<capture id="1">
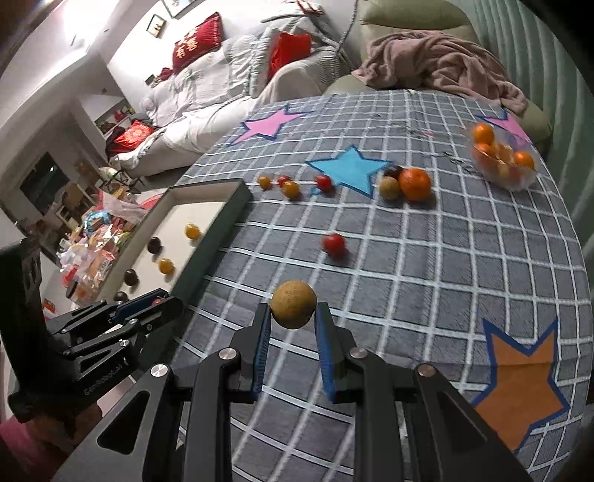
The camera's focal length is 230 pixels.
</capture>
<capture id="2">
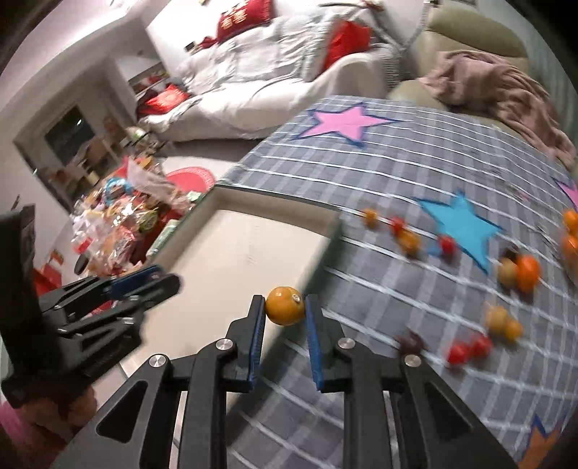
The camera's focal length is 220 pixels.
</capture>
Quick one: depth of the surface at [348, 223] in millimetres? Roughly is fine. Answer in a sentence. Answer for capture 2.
The z-distance from the camera to the surface at [348, 223] is 254 millimeters.

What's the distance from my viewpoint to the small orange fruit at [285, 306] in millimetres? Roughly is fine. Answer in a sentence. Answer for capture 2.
The distance between the lens and the small orange fruit at [285, 306] is 113 millimeters.

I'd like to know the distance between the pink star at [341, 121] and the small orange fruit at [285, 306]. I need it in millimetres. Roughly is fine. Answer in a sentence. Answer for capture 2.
The actual distance between the pink star at [341, 121] and the small orange fruit at [285, 306] is close to 443 millimeters.

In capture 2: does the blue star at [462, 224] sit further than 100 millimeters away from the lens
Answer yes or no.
yes

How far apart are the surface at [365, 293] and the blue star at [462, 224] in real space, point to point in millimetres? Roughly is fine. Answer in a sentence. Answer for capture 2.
As the crow flies, the surface at [365, 293] to the blue star at [462, 224] is 156 millimeters.

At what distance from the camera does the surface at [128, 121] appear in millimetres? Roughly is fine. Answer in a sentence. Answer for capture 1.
From where the picture was taken, the surface at [128, 121] is about 2039 millimeters away.

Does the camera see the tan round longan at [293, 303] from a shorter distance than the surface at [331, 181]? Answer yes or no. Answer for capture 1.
yes

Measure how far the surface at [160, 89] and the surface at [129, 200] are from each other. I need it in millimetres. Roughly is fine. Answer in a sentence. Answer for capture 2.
The surface at [129, 200] lies at a distance from the surface at [160, 89] of about 2306 millimeters.

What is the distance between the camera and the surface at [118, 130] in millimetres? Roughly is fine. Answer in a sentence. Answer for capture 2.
The camera's distance to the surface at [118, 130] comes out to 3378 millimeters.

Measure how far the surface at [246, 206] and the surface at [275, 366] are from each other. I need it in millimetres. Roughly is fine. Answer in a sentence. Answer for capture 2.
A string stretched from the surface at [246, 206] to the surface at [275, 366] would measure 222 millimeters.

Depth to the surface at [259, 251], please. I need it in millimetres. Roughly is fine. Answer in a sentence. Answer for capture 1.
The depth at the surface at [259, 251] is 265 millimeters.

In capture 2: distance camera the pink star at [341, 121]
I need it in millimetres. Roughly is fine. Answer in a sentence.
In camera coordinates, the pink star at [341, 121] has a depth of 413 millimeters.

